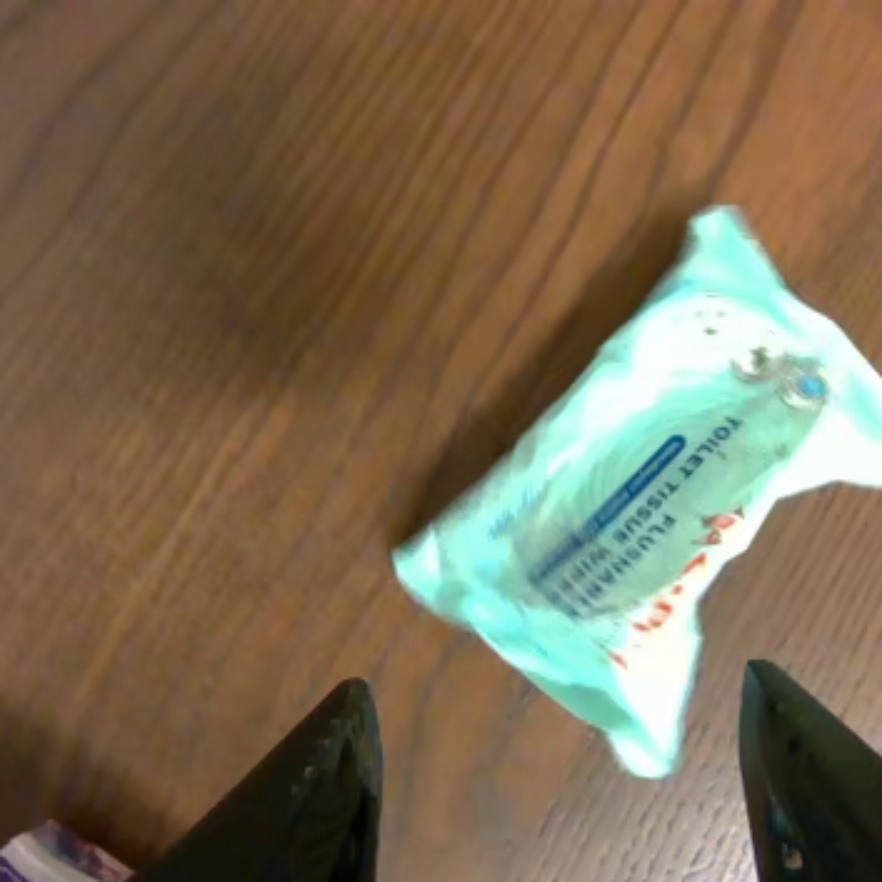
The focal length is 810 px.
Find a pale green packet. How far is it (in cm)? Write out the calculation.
Location: (728, 411)
Opposite edges: (521, 669), (836, 328)
Apparent size = sqrt((836 - 521)^2 + (669 - 328)^2) = 464 px
Actual size ≈ 11.8 cm
Depth = focal length * actual size / apparent size = 810 * 11.8 / 464 = 20.6 cm
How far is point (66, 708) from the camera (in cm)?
21.2
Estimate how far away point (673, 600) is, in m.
0.182
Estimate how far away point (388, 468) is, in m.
0.220
